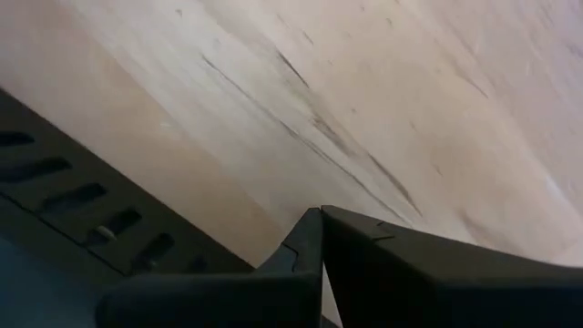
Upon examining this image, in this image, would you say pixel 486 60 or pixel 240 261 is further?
pixel 240 261

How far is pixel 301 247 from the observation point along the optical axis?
0.067 metres

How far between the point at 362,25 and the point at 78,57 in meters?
0.097

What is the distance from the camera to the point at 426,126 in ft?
0.332

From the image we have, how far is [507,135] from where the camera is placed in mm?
101

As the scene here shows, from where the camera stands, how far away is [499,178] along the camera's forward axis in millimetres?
104

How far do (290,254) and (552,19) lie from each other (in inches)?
4.23

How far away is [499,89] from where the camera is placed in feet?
0.319

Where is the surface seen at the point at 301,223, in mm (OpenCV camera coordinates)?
(2, 17, 86)

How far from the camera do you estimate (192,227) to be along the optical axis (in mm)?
114

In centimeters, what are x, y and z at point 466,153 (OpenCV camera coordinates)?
(6.0, -0.5, 10.3)

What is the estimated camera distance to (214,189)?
0.111m

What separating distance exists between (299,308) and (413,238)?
3.8cm

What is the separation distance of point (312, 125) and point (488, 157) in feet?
0.204

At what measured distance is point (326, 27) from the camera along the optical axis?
0.096m

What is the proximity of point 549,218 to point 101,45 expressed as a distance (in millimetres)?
169

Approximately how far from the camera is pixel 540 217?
0.350ft

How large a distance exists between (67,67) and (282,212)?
91mm

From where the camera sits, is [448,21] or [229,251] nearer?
[448,21]

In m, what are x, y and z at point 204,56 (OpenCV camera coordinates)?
(-0.030, -0.037, 0.100)
